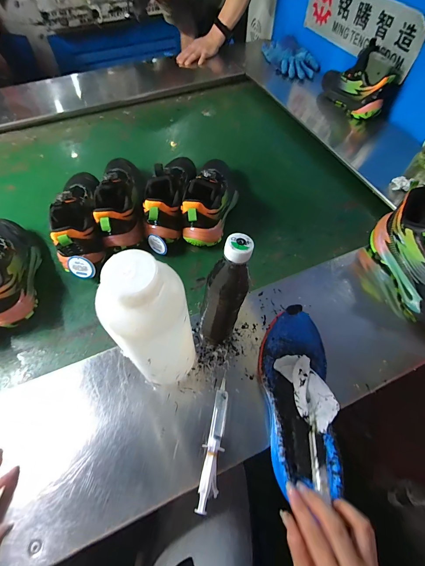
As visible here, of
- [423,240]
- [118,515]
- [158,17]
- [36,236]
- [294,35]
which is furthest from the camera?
[158,17]

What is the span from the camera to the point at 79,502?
0.372 m

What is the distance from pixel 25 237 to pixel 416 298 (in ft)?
2.546

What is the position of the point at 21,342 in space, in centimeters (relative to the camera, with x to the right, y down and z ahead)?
(-34.5, 10.8, 51.5)

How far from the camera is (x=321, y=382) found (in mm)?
403

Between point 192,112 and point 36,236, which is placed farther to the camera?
point 192,112

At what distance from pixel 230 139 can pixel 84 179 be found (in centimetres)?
45.7

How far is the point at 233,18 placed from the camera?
993 millimetres

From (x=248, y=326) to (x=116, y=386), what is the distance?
0.779 feet

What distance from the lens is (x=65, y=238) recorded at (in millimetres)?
486

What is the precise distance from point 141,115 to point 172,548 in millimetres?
1063

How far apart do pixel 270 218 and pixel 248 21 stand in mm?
1061

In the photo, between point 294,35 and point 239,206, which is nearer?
point 239,206

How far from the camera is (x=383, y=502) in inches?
35.10

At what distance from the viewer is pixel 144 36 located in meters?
1.290

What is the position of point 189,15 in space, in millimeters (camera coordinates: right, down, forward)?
(-95, -1107, 1181)

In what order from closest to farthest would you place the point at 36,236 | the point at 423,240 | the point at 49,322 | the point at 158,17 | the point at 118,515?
the point at 118,515 < the point at 423,240 < the point at 49,322 < the point at 36,236 < the point at 158,17

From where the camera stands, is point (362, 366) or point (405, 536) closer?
point (362, 366)

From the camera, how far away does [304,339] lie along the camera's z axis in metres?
0.473

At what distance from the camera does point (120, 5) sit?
117.9 cm

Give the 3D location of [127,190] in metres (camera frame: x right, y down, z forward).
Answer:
(-0.167, -0.183, 0.563)

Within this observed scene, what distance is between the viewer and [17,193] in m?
0.736

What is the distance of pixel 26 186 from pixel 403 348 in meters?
0.947
